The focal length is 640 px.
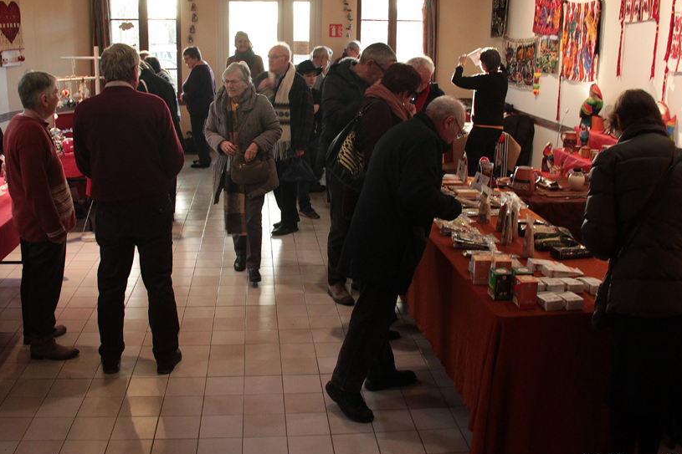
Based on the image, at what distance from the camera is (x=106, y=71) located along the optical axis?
3.04m

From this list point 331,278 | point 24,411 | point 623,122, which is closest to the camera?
point 623,122

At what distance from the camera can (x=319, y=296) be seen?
448 cm

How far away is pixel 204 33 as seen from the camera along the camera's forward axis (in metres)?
9.80

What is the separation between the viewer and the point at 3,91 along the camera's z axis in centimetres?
756

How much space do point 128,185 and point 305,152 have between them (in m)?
3.16

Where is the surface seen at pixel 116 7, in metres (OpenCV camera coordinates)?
(-3.46, -3.38, 9.71)

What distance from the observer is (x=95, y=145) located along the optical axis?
9.89 feet

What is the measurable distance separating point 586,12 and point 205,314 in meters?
5.32

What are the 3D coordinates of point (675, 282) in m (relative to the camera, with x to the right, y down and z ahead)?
(1.14, 0.19, 2.24)

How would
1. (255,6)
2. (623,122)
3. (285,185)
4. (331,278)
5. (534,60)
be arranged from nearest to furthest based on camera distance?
(623,122)
(331,278)
(285,185)
(534,60)
(255,6)

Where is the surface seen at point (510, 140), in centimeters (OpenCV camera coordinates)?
(140, -71, 534)

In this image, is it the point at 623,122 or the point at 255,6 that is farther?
the point at 255,6

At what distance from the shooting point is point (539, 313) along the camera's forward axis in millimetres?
2472

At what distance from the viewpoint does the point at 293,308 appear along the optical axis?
168 inches

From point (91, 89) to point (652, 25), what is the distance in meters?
7.40

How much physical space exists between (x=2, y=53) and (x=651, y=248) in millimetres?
7588

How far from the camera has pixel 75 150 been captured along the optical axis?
3.10 m

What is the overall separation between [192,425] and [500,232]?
1.86 metres

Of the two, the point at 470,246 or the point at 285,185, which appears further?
the point at 285,185

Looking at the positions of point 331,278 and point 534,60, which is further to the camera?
point 534,60

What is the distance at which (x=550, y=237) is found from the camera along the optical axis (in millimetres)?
3275

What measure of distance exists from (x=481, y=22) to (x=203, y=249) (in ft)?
22.2
